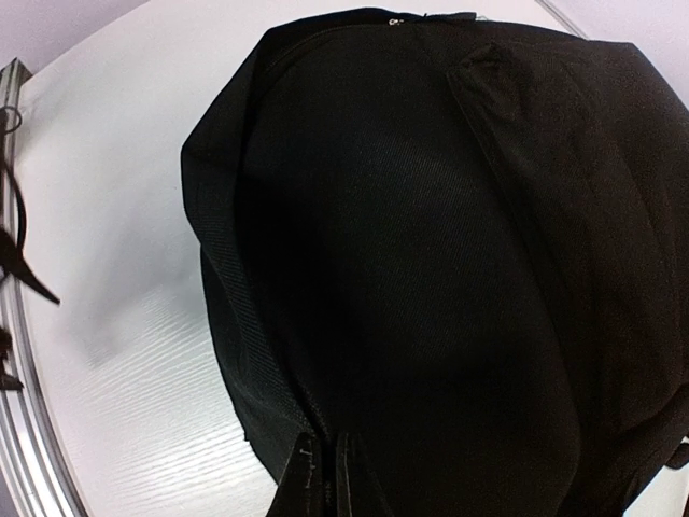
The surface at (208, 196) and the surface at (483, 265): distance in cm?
14.3 cm
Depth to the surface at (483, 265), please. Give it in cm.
17.8 cm
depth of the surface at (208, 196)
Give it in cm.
17.6 cm
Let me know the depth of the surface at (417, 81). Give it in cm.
21.2 cm
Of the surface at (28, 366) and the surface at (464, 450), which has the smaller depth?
The surface at (464, 450)
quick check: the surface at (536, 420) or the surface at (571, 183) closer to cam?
The surface at (536, 420)
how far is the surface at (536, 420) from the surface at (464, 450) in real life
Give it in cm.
4.1 cm
